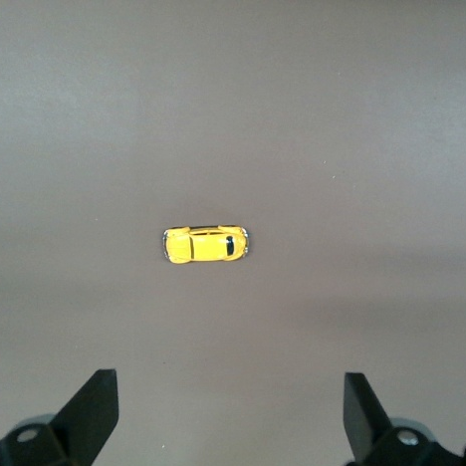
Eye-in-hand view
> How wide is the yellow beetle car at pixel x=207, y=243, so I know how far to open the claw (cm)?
Around 4.5 cm across.
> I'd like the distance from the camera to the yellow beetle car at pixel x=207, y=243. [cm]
49.4 cm.
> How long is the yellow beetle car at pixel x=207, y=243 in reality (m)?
I'd guess 0.112 m.
